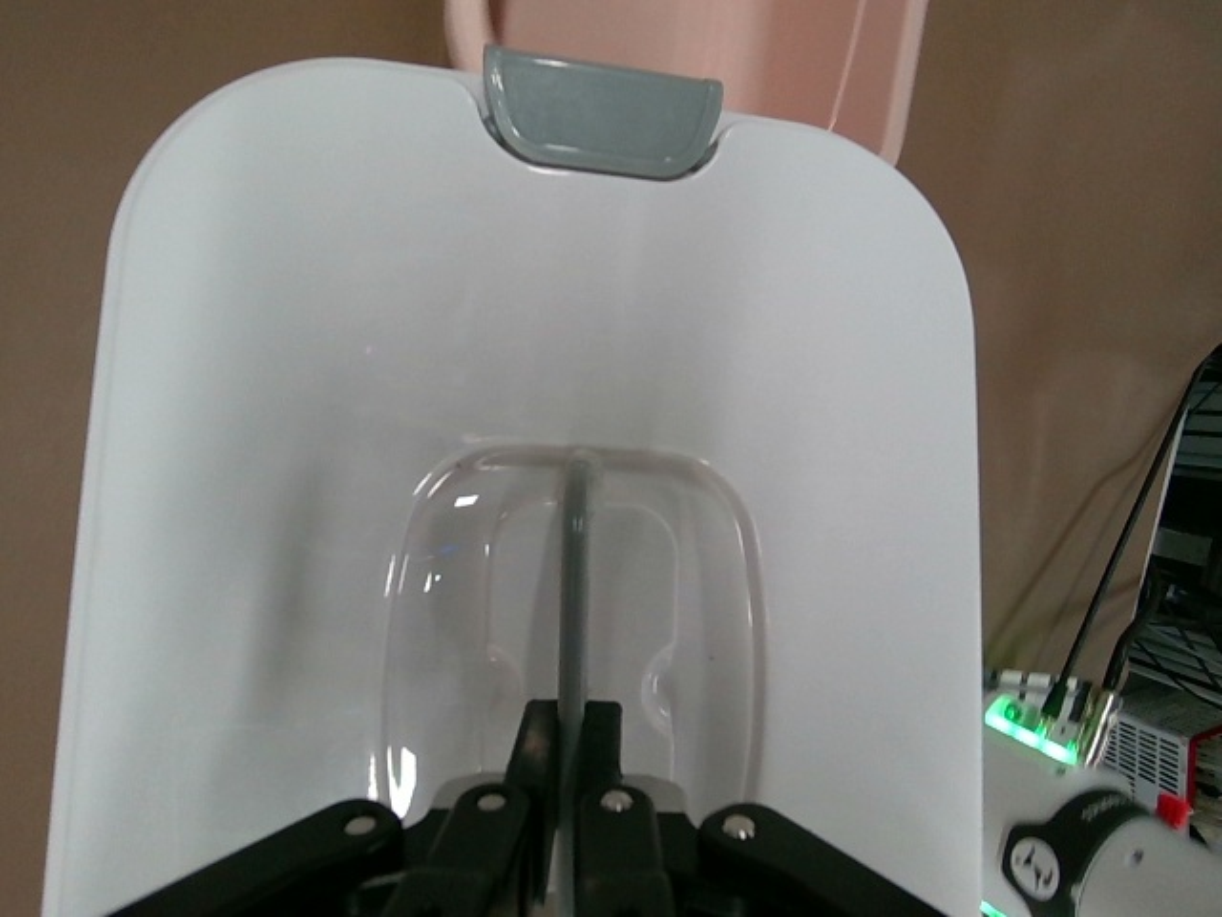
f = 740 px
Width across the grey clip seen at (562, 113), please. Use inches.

About 0.9 in across.

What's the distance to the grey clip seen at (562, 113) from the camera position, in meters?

Roughly 0.176 m.

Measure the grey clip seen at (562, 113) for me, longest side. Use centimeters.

Roughly 5.5 cm.

